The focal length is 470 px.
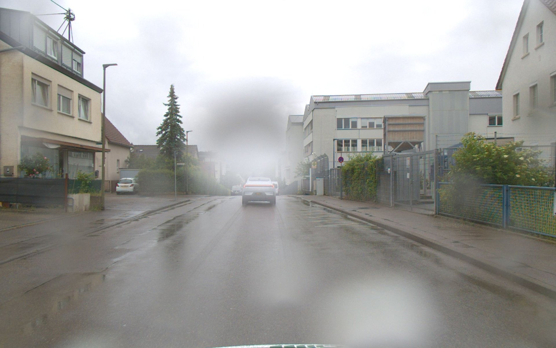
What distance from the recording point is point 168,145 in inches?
1940

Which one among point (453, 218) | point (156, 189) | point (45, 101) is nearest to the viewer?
point (453, 218)

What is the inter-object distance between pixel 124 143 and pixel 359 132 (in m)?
35.3

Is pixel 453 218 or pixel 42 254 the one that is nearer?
pixel 42 254

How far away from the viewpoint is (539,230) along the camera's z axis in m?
10.6

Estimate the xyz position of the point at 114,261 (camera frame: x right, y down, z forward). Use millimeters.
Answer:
(-3102, 1588, 8651)

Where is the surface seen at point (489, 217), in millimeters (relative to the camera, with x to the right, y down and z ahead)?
(5620, 1206, 12670)

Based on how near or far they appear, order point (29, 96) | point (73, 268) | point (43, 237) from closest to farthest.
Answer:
point (73, 268) < point (43, 237) < point (29, 96)

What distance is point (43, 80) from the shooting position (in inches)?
891

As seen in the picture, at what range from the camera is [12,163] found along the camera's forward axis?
20569mm

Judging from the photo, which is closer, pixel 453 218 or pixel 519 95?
pixel 453 218

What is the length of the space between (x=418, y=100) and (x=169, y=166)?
40839mm

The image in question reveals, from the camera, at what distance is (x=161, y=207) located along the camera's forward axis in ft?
76.3

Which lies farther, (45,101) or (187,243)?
(45,101)

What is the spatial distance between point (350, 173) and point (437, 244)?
2083 cm

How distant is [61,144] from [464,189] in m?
18.5

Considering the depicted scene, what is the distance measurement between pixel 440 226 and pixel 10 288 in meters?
10.4

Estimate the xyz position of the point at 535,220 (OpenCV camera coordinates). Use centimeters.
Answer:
(574, 106, 1061)

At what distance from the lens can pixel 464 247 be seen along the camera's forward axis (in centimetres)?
941

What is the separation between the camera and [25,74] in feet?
68.1

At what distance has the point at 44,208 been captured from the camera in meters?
20.2

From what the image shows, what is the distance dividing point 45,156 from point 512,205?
22058 mm

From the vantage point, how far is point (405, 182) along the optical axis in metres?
19.6
